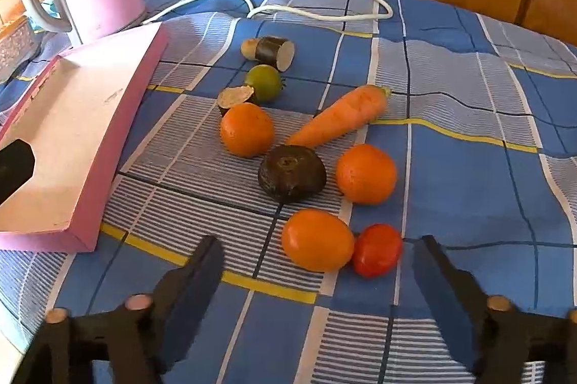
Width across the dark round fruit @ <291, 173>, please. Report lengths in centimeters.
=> Around 4.4 cm
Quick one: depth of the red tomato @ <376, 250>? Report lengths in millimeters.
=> Around 157 mm
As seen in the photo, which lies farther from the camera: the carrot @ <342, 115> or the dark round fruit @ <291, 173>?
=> The carrot
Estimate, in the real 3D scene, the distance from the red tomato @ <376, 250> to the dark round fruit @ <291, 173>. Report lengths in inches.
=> Around 2.8 in
